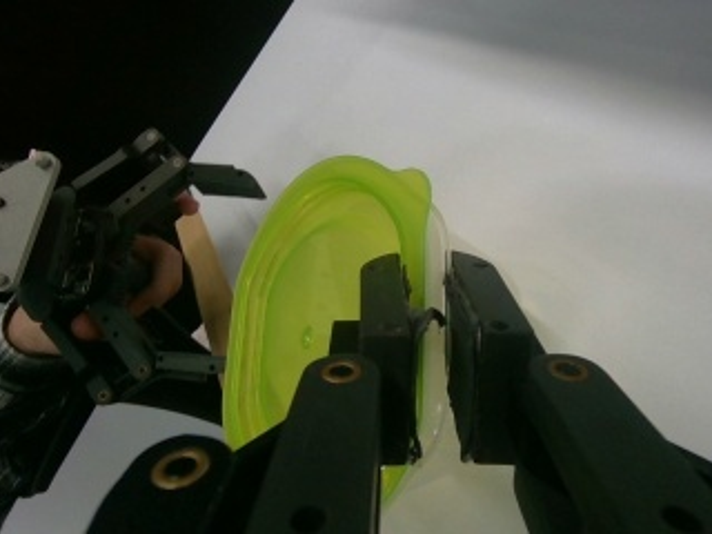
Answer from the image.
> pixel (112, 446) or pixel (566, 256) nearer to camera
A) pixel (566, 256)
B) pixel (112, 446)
A) pixel (566, 256)
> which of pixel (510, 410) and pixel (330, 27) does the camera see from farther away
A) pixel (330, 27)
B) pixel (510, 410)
A) pixel (330, 27)
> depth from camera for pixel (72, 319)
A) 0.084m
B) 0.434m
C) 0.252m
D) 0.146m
C) 0.252m
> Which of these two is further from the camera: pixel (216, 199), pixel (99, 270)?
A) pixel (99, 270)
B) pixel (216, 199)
B) pixel (216, 199)
